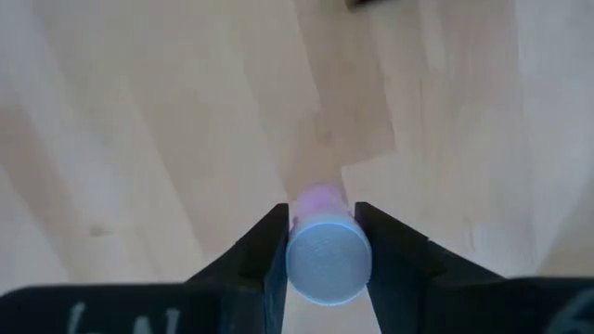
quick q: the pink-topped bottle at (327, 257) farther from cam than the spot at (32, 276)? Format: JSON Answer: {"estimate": false}
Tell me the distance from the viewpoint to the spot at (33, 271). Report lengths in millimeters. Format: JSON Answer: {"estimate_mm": 300}
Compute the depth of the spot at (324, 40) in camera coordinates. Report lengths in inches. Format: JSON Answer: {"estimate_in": 8.4}
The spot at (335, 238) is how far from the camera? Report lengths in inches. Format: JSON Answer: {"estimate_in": 3.3}
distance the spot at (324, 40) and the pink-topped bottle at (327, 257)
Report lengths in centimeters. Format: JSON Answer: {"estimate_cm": 17.3}
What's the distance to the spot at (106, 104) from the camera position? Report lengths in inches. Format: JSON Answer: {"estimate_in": 9.5}
